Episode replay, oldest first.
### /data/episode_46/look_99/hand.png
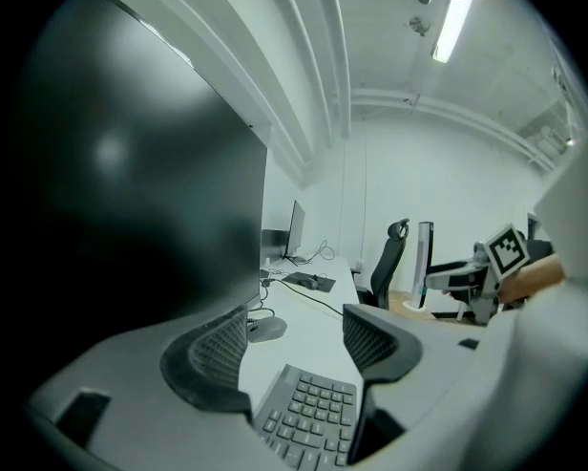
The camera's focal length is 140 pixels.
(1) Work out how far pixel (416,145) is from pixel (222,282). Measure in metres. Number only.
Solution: 2.62
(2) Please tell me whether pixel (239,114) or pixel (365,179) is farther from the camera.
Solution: pixel (365,179)
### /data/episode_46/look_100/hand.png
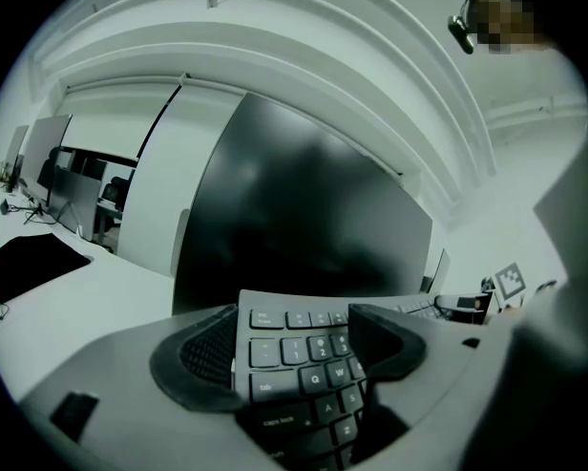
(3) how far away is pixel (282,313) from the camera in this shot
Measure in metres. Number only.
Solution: 0.10
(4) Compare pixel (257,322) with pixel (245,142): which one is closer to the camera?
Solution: pixel (257,322)
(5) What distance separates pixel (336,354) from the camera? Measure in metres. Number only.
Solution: 0.08
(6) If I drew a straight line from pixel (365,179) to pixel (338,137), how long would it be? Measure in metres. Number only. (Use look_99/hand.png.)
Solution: 0.77
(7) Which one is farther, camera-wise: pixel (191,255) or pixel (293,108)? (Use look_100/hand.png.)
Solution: pixel (293,108)
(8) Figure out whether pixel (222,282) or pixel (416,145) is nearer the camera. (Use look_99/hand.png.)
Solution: pixel (222,282)
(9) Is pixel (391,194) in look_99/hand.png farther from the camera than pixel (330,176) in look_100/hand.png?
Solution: Yes
